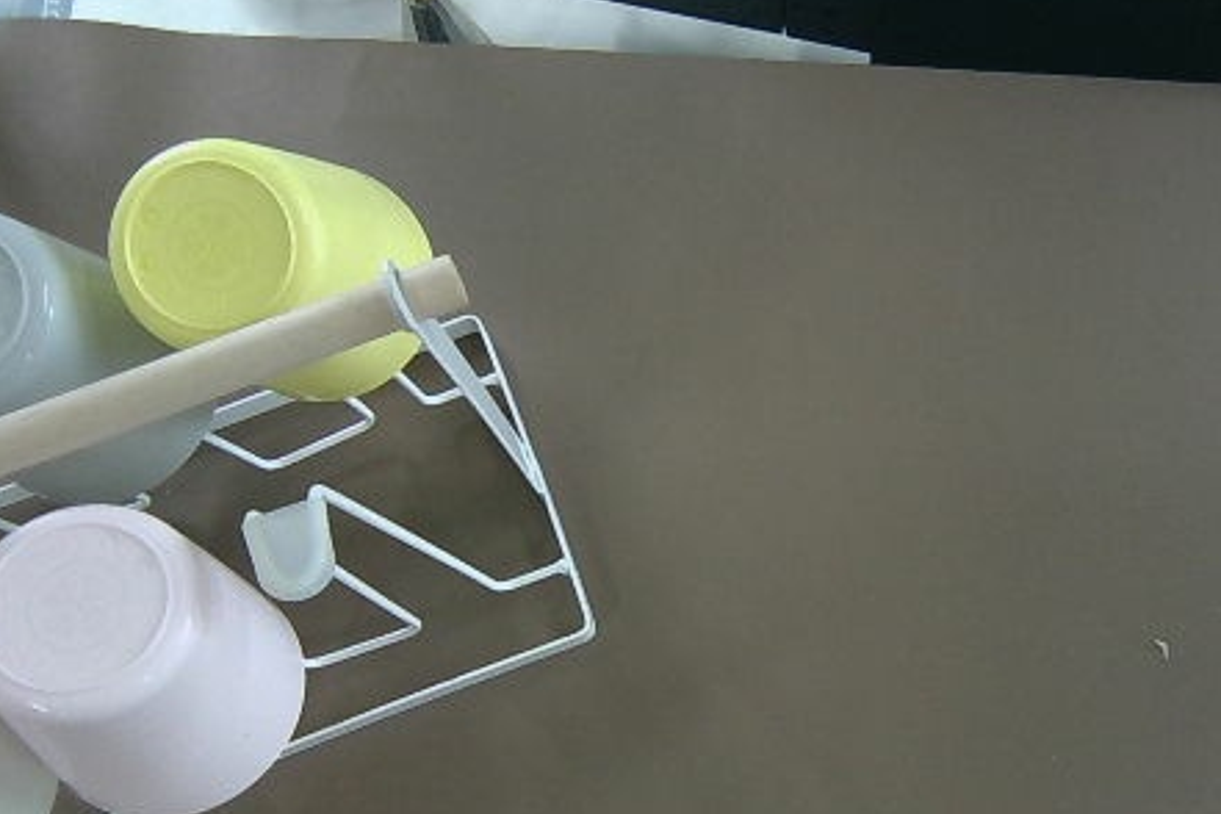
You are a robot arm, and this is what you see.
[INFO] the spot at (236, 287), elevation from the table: 6.2 inches.
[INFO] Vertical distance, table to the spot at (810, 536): 0.0 inches.
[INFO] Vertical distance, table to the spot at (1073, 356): 0.0 inches.
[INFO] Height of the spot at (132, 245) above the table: 6.3 inches.
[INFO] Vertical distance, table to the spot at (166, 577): 6.2 inches.
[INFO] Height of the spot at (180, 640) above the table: 6.1 inches.
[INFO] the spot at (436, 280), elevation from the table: 6.8 inches.
